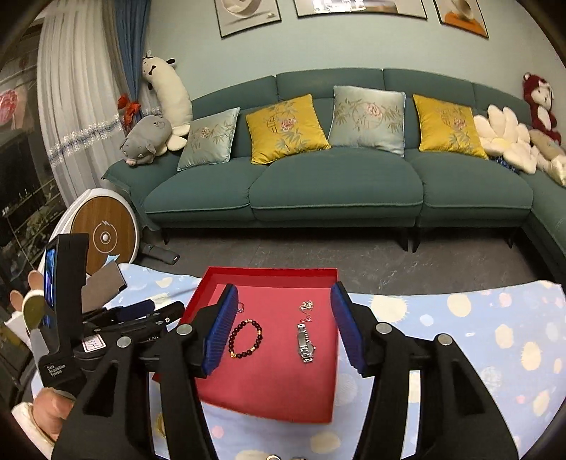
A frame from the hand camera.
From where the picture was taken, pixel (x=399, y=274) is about eighty-two centimetres away.
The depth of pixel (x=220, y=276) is forty centimetres.
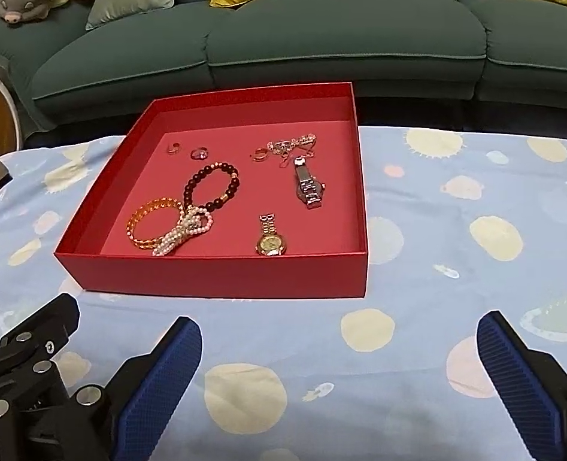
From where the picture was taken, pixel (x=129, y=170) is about thirty-six centimetres away.
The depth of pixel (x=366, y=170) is thirty-four centimetres.
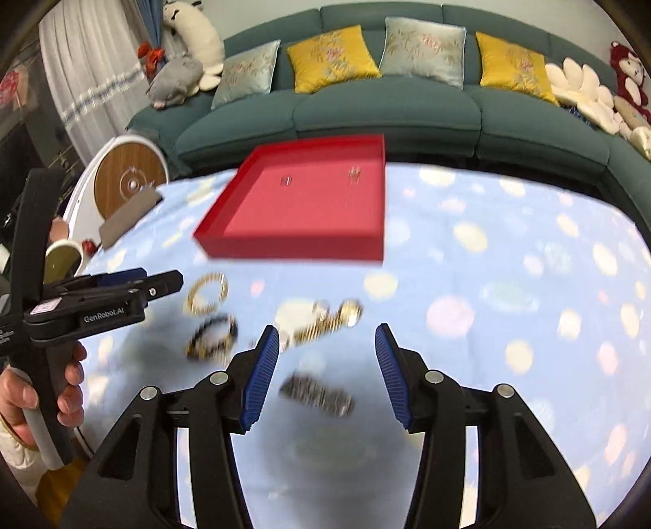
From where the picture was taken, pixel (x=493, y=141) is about sixty-seven centimetres away.
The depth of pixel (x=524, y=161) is sixty-seven centimetres.
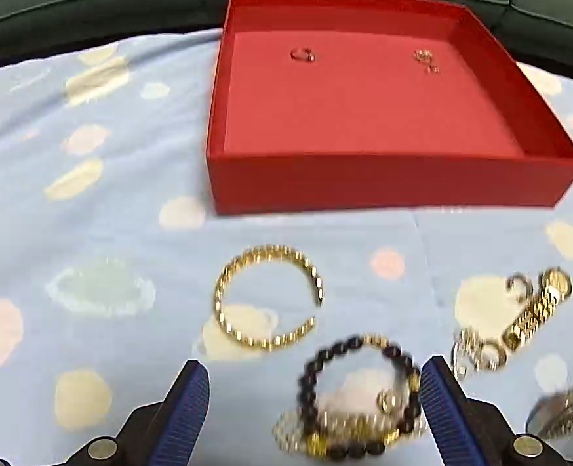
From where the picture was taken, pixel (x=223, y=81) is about twenty-eight centimetres away.
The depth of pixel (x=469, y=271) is twenty-two centimetres.
